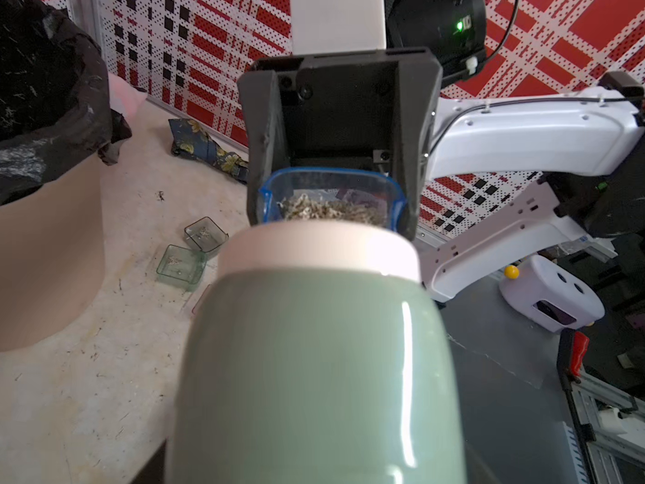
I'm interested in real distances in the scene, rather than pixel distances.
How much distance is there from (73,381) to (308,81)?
1.376 ft

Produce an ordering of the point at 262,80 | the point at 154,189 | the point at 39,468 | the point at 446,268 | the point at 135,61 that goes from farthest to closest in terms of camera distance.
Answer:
the point at 135,61 > the point at 154,189 > the point at 446,268 > the point at 39,468 > the point at 262,80

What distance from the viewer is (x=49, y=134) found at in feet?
0.614

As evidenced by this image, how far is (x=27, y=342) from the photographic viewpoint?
34.5 cm

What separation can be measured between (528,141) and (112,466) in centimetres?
52.0

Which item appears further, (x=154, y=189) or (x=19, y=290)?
(x=154, y=189)

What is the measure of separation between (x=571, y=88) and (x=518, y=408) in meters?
0.567

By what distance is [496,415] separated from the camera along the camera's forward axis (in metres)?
0.601

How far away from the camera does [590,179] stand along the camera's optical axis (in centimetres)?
31.8

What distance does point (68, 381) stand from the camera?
354 mm

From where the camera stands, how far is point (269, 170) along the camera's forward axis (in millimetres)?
132

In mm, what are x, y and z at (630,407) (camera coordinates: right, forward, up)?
(713, 753, -360)

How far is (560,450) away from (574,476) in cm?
3.9

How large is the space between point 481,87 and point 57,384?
773mm

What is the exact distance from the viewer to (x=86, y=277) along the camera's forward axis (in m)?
0.358

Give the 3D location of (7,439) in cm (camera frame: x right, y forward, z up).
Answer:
(-32.5, 30.8, -19.0)

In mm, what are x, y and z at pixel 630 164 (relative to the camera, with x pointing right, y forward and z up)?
(270, 282, 64)

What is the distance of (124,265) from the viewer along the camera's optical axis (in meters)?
0.449

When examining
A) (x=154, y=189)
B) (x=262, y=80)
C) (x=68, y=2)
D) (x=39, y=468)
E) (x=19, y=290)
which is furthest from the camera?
(x=68, y=2)

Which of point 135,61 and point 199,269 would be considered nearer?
point 199,269

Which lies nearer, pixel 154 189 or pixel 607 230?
pixel 607 230

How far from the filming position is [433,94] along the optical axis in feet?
0.449

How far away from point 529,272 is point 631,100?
0.544 m
